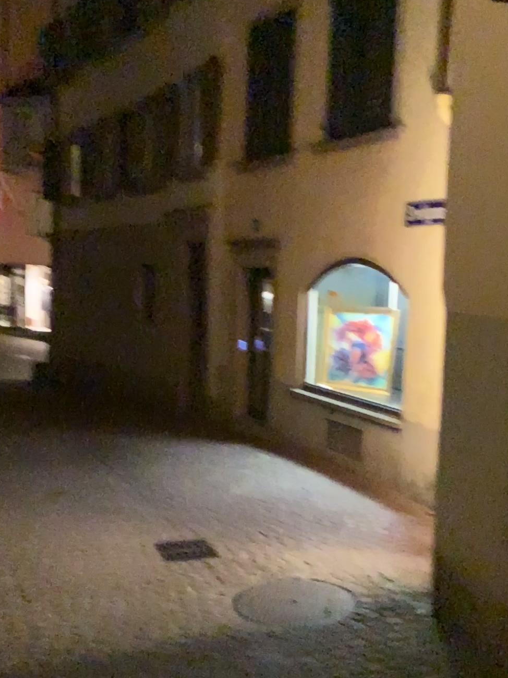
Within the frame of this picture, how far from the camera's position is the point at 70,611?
447cm

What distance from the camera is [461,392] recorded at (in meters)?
4.31

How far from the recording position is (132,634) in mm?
4193

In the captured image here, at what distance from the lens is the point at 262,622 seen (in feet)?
14.4

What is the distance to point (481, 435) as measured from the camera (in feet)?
13.5

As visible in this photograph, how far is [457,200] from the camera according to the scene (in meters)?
4.37

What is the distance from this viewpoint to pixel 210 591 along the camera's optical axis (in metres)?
4.83

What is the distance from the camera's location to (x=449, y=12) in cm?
454

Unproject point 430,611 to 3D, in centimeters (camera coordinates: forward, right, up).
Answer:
(453, 96, -149)

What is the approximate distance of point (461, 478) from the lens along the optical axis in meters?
4.29
